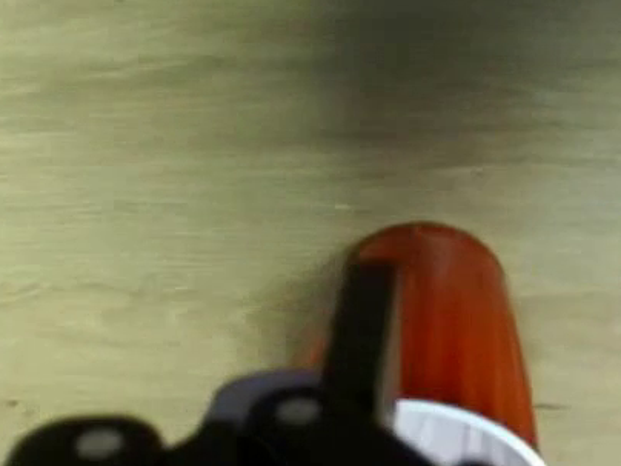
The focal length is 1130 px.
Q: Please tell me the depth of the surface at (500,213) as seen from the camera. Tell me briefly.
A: About 42.2 cm from the camera.
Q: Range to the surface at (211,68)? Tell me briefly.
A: It's about 40.3 cm away.
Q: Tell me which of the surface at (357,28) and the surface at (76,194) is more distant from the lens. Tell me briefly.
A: That's the surface at (76,194).
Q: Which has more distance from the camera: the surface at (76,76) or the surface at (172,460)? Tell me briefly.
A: The surface at (76,76) is further.
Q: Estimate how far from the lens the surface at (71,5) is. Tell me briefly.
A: I'd say 39.7 cm.
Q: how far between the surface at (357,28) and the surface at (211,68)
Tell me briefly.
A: About 5.5 cm, straight-line.
